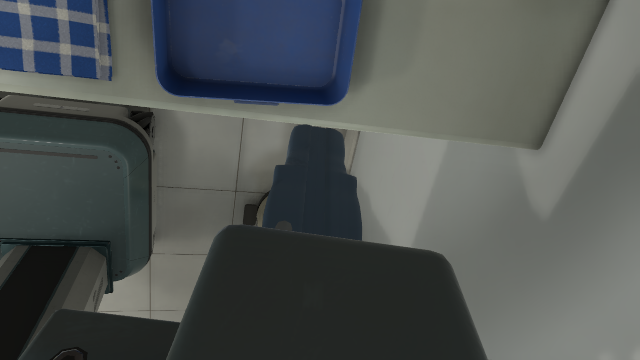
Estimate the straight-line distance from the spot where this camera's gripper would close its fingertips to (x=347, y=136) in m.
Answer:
1.30

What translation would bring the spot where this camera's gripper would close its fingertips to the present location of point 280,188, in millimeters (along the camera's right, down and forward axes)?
(-10, 18, -50)

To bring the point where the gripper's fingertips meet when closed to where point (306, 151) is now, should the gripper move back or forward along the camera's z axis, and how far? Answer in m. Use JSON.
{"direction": "back", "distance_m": 0.026}

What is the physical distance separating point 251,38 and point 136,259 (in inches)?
41.40

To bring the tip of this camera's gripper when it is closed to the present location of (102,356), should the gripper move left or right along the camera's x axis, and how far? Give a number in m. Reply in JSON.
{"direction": "left", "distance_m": 0.029}

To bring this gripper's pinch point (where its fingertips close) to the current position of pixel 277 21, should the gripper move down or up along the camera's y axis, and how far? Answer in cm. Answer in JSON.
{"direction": "up", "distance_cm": 16.3}

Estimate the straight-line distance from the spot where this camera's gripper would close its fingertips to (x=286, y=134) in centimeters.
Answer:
127.0

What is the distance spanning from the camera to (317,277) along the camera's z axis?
44 mm

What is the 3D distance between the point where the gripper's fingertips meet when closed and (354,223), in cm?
6.7

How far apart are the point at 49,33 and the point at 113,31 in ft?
0.20

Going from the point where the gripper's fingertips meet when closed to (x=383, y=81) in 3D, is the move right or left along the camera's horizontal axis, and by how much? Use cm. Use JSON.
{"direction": "right", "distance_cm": 8.3}

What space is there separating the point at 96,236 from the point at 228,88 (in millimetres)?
953

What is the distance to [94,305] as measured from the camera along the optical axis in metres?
1.10

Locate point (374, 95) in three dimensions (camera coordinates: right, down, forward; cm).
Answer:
(7.1, -11.0, 51.2)

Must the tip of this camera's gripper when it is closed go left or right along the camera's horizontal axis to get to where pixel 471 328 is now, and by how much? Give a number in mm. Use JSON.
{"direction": "right", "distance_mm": 18}

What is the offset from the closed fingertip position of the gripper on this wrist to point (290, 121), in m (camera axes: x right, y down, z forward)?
(-0.036, -0.060, 0.339)

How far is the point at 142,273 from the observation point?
1.57 metres

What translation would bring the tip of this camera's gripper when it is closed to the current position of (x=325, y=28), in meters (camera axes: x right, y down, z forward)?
(0.008, -0.161, 0.288)

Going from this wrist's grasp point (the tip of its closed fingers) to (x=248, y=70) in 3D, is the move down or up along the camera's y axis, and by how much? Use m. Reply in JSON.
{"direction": "up", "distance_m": 0.113}

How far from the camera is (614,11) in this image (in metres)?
0.51
